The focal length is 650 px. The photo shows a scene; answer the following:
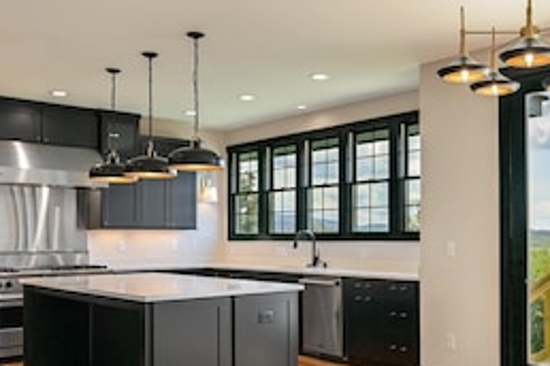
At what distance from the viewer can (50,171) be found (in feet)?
23.9

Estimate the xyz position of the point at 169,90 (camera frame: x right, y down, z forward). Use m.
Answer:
(-1.00, -0.91, 6.83)

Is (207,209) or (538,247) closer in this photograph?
(538,247)

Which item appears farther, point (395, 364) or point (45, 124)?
point (45, 124)

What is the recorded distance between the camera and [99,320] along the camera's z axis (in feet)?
19.1

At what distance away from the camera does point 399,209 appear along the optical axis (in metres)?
6.50

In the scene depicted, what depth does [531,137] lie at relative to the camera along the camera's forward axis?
4.62 meters

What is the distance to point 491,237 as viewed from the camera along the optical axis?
4.81 metres

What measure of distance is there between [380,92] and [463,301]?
8.34 feet

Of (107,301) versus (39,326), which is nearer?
(107,301)

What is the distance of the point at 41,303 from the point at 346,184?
3.23m

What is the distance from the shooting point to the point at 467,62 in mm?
2734

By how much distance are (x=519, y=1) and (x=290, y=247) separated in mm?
4695

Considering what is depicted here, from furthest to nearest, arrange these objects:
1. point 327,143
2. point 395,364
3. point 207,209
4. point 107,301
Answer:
point 207,209, point 327,143, point 395,364, point 107,301

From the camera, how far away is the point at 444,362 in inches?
202

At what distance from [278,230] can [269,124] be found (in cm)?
137

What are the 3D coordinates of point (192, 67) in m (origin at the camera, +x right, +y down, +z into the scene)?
(-0.66, -0.98, 5.86)

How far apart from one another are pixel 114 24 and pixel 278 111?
10.6 feet

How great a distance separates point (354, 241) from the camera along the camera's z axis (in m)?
7.04

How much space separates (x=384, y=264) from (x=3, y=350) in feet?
12.5

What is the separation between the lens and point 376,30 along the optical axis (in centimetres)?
466

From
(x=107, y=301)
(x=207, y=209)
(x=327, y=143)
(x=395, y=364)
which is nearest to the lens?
(x=107, y=301)

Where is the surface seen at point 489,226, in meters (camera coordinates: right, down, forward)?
(1.67, 0.34, 4.84)
